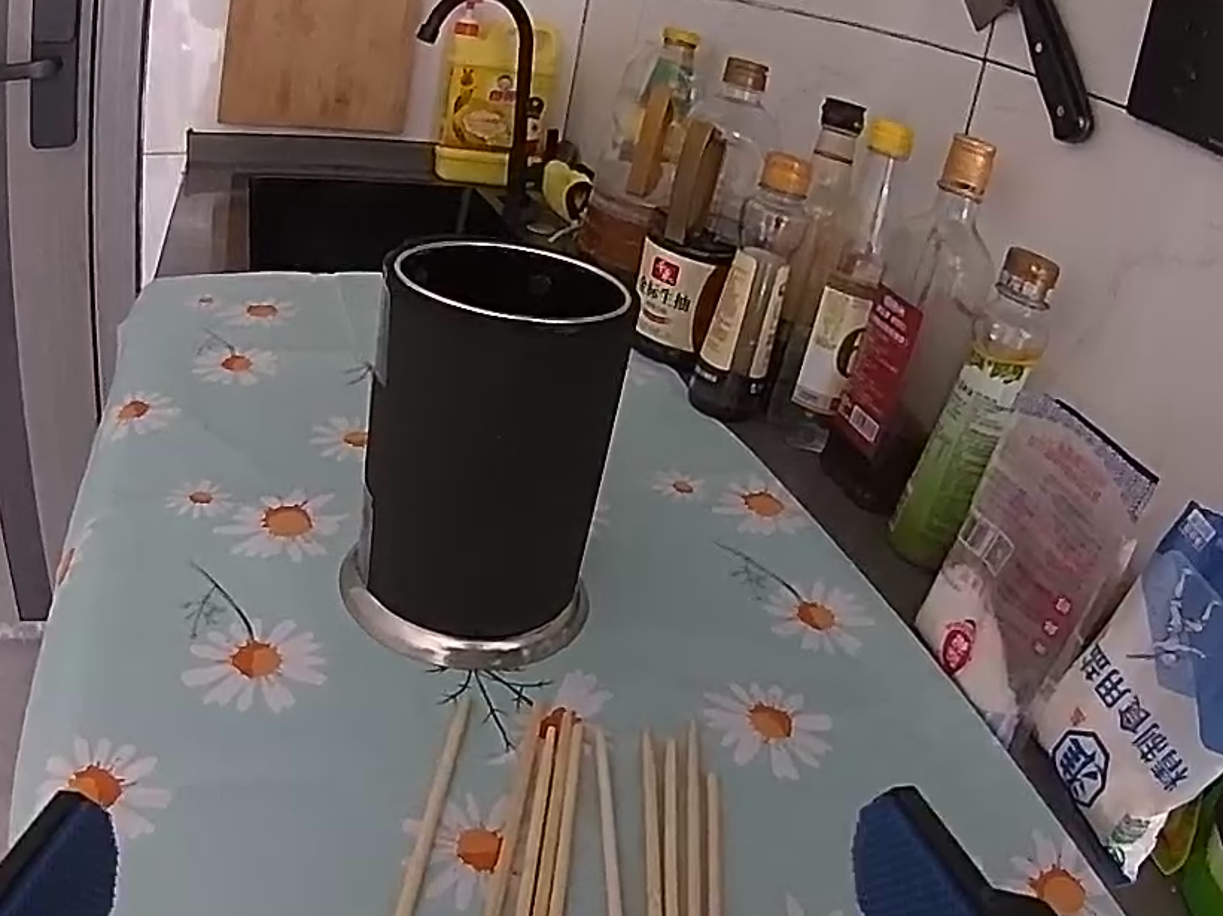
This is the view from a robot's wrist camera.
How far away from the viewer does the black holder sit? 35.8 centimeters.
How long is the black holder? 18.3 centimeters.
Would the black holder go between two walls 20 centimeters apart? Yes.
